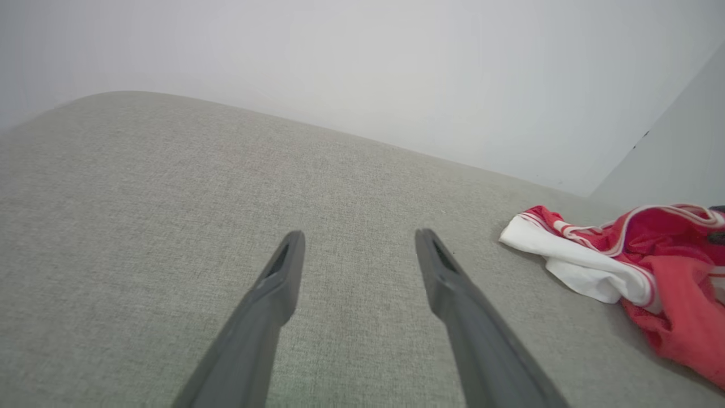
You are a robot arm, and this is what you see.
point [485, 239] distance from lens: 26.5 centimeters.
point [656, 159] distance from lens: 61.8 centimeters.
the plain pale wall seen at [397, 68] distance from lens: 49.1 centimeters.
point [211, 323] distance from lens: 15.3 centimeters.
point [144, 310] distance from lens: 15.0 centimeters.
